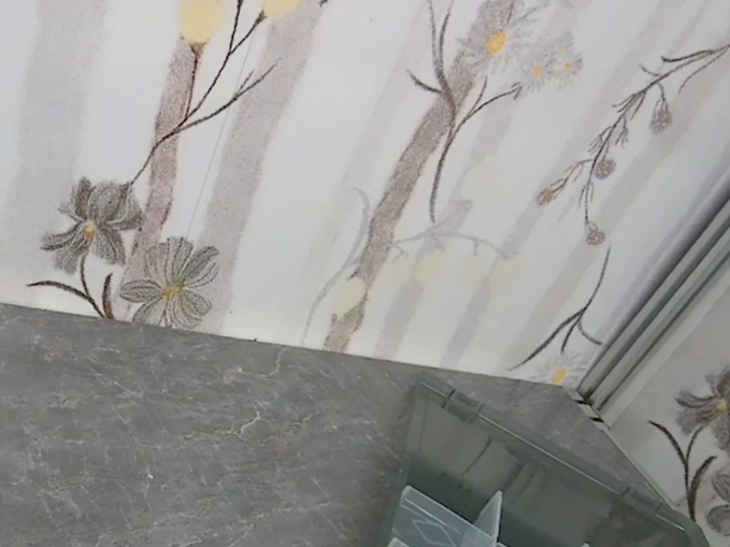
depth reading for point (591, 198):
36.4 in
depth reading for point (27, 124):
23.0 in
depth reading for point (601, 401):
42.1 in
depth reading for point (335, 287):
32.5 in
